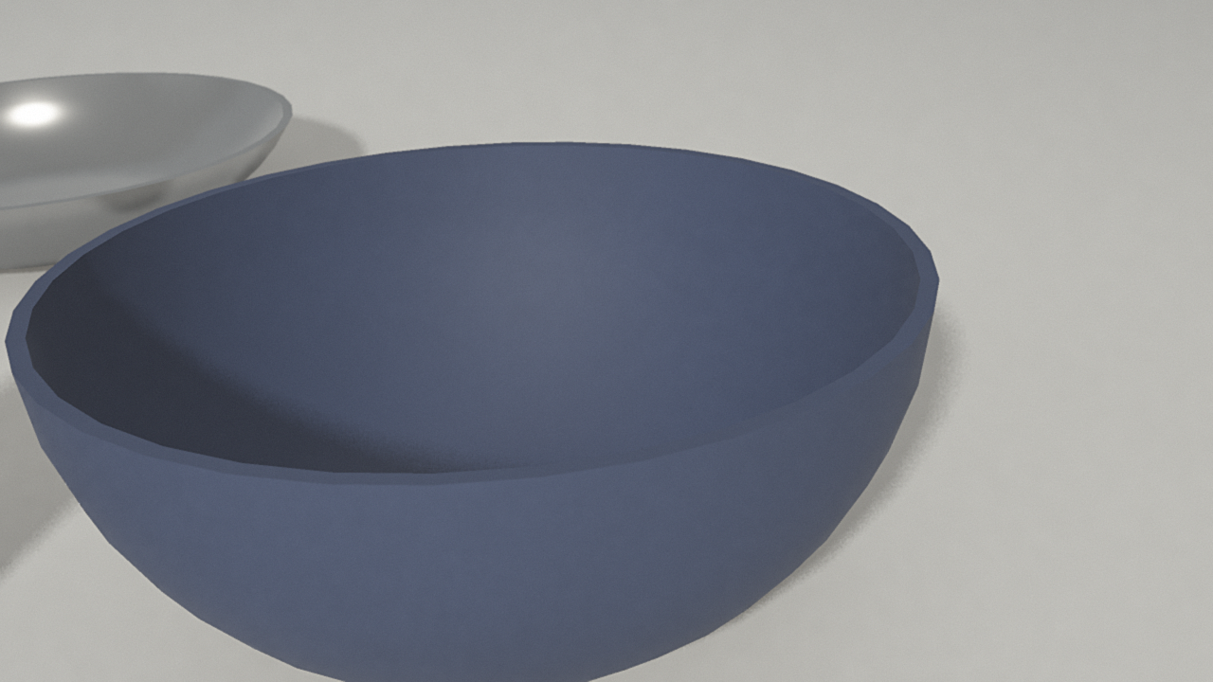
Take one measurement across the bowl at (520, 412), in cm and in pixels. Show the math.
True span ≈ 12.7 cm
Edges: (27, 412), (906, 412)
Span in pixels = 906 − 27 = 879 px
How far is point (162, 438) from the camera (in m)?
0.27
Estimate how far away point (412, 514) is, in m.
0.18
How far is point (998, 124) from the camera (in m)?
0.54
